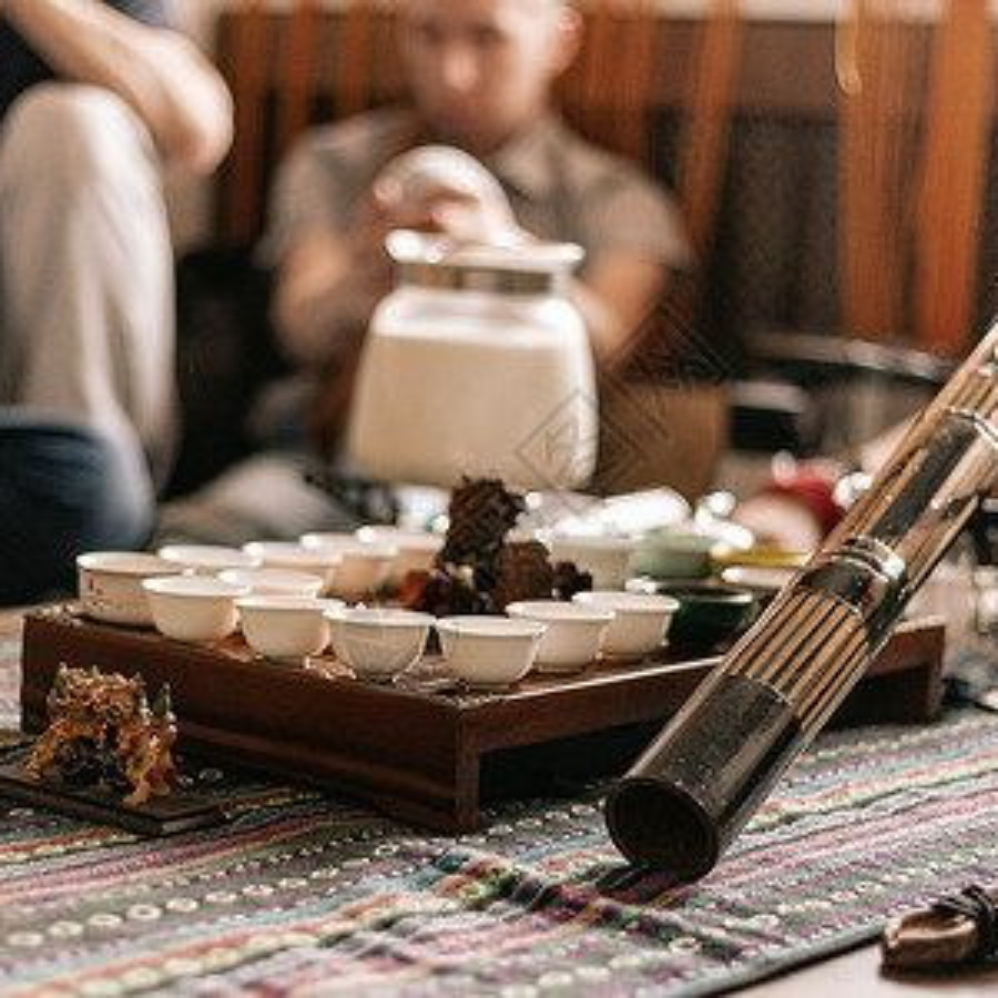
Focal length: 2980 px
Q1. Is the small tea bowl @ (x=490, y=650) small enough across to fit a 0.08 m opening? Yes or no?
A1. yes

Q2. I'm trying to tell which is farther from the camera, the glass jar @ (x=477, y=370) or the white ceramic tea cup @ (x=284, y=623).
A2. the glass jar

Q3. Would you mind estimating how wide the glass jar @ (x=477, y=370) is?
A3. 0.17 m

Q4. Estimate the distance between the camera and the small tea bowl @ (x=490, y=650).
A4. 1.74 m

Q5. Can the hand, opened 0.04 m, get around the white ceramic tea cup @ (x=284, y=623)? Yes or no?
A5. no

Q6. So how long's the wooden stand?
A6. 0.55 m

